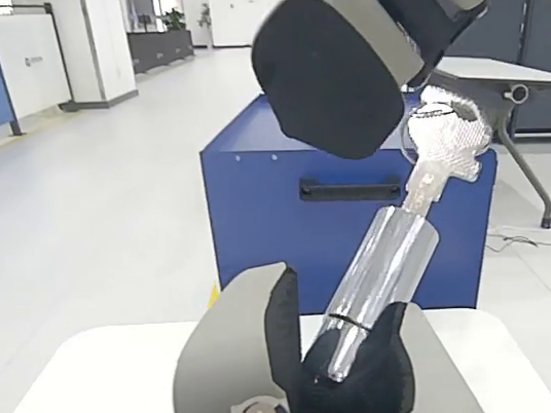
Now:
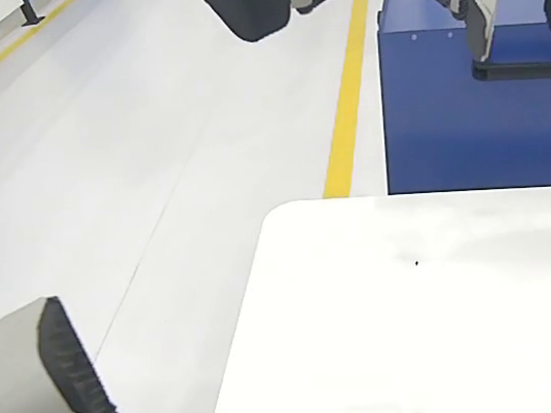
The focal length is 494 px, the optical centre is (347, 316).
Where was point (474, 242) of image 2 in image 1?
hidden
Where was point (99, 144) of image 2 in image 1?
out of view
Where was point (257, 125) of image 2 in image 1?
[136, 277]
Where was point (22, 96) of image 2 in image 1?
out of view
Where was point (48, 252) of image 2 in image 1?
out of view
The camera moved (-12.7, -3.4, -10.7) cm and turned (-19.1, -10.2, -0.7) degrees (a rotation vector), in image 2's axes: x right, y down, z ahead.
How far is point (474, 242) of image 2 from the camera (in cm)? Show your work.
In image 1: hidden, so can't triangulate
Depth: about 69.6 cm
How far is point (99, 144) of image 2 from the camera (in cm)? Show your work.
In image 1: out of view, so can't triangulate
Depth: about 223.7 cm
